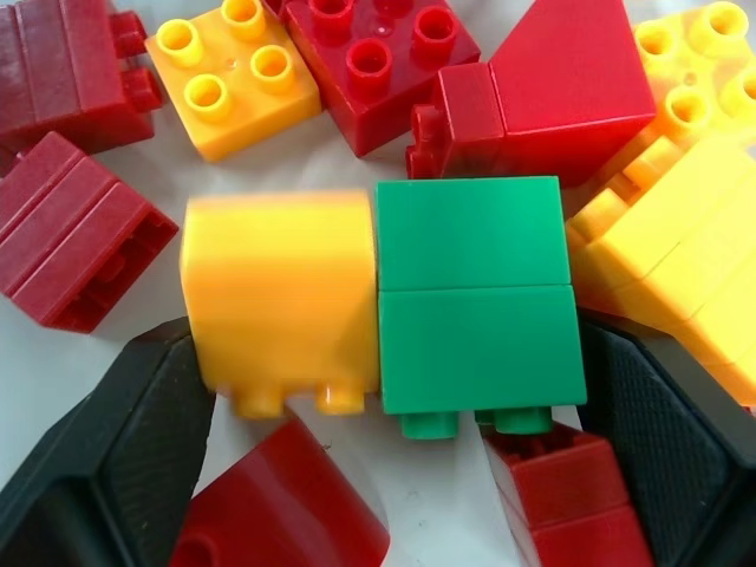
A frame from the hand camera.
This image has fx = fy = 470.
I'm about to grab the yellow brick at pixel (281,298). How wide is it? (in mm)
31 millimetres, roughly.
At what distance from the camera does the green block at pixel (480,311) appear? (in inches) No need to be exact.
Depth: 3 inches.
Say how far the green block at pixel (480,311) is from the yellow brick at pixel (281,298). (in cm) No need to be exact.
Around 3 centimetres, point to point.
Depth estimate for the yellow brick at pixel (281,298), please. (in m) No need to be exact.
0.08 metres or so.
